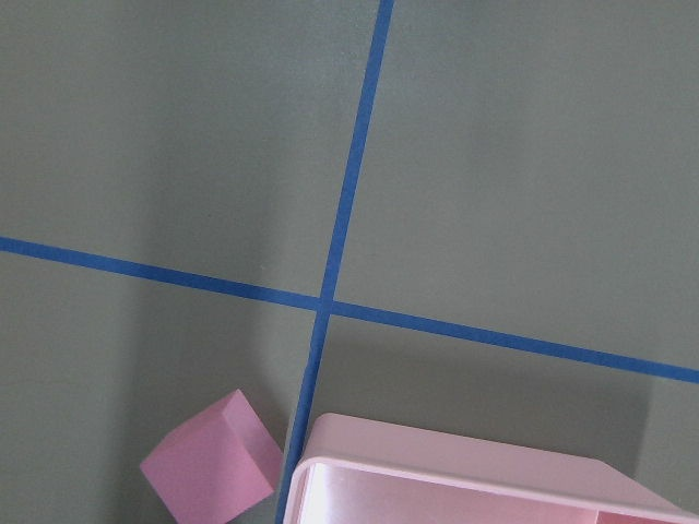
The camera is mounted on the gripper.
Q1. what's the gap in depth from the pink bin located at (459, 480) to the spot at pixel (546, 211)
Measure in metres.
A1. 0.094

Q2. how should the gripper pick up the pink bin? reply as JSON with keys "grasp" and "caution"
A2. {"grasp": "pinch one wall at the rim, one finger inside and one outside", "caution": "grip gently so the wall doesn't flex, and keep it level when lifting"}

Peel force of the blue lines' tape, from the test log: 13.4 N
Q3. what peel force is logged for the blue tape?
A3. 13.4 N

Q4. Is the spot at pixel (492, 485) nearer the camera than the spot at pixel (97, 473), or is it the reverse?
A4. spot at pixel (492, 485)

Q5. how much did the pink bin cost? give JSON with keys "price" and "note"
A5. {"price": null, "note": "can't tell the price from a photo"}

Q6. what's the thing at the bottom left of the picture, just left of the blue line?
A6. a pink cube-shaped block

